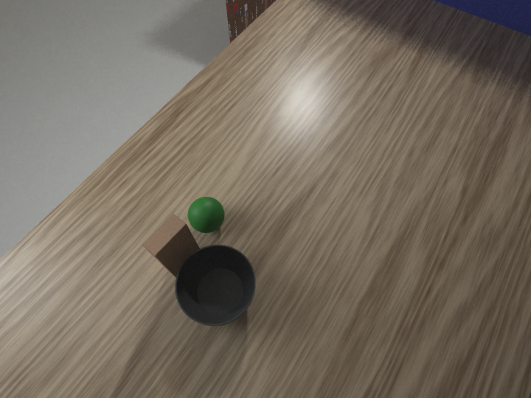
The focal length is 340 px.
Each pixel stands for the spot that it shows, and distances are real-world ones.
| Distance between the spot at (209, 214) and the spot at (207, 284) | 122 millimeters |
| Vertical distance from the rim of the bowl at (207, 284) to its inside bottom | 61 millimeters |
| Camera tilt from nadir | 27° |
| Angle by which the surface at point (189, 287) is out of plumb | 27° |
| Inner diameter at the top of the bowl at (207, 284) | 121 millimeters |
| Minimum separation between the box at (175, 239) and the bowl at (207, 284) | 7 millimeters |
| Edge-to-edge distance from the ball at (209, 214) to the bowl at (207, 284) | 42 millimeters |
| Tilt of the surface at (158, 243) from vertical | 90° |
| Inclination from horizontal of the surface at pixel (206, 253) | 80° |
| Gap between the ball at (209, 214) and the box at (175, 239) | 22 millimeters |
